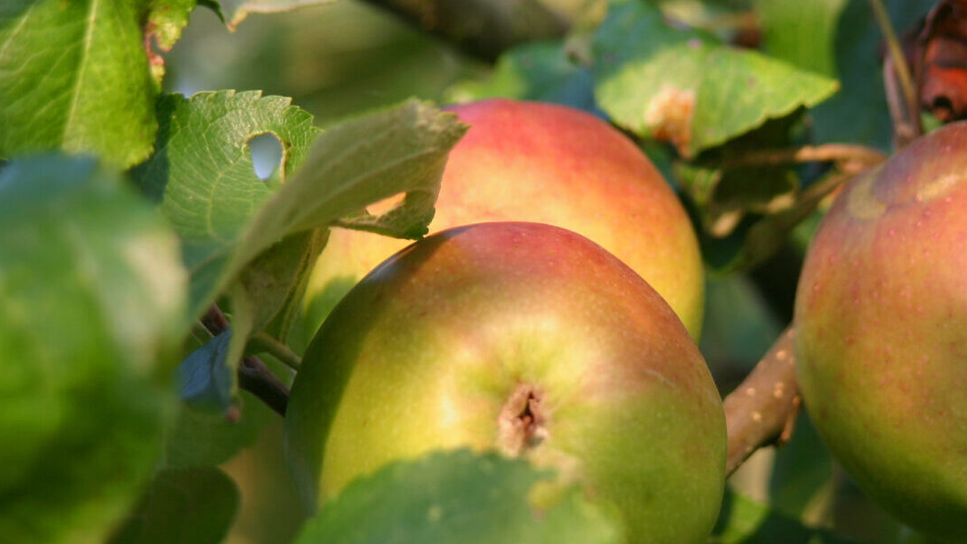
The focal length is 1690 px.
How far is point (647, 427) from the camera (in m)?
0.253
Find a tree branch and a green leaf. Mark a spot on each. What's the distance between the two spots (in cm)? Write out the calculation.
Tree branch: pixel (763, 404), depth ≈ 33.4 cm
Green leaf: pixel (216, 173), depth ≈ 28.5 cm
Offset across the image ≈ 10.3 cm
Depth offset = 33.4 - 28.5 = 4.9 cm
Total distance = √(offset across the image² + depth offset²) = √(10.3² + 4.9²) = 11.4 cm
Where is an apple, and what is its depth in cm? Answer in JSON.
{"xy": [519, 379], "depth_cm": 25.6}
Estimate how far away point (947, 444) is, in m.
0.296
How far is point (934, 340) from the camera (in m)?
0.297
